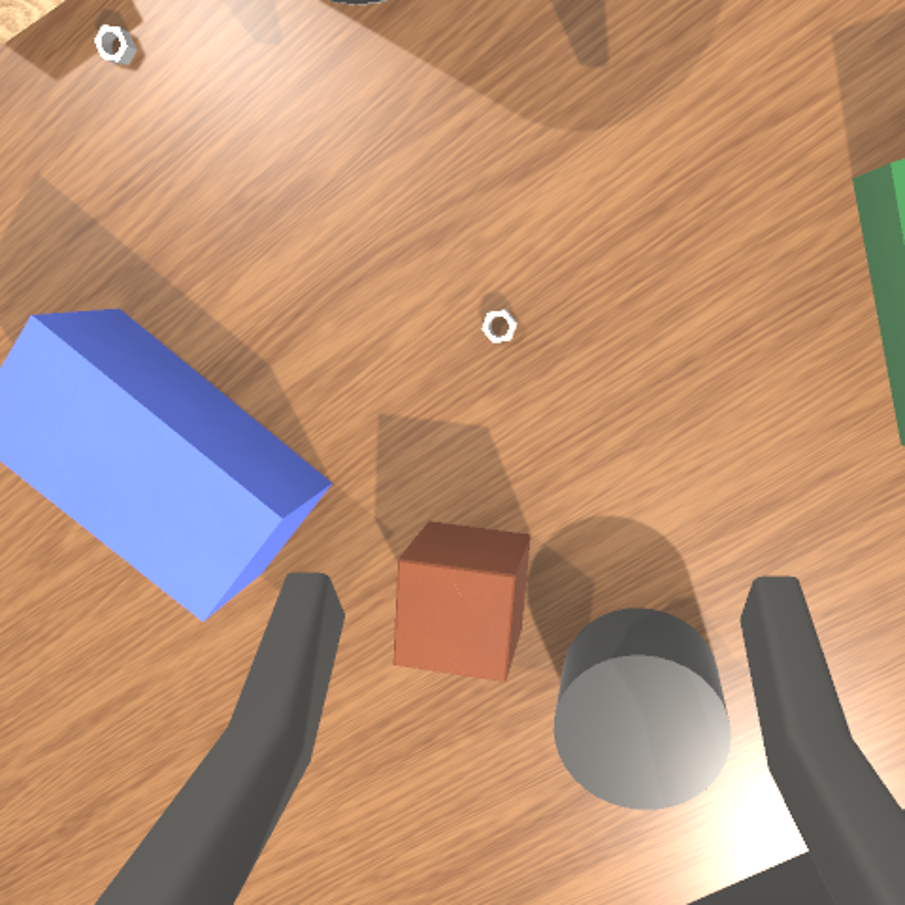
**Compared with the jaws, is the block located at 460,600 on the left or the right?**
left

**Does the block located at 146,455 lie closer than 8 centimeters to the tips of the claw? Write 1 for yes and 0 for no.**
0

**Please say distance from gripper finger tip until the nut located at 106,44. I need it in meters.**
0.229 meters

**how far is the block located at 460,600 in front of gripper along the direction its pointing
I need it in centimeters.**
4.7 centimeters

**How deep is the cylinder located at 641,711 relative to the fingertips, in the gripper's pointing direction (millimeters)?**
26 millimeters

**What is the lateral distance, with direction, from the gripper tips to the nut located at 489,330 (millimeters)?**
19 millimeters left

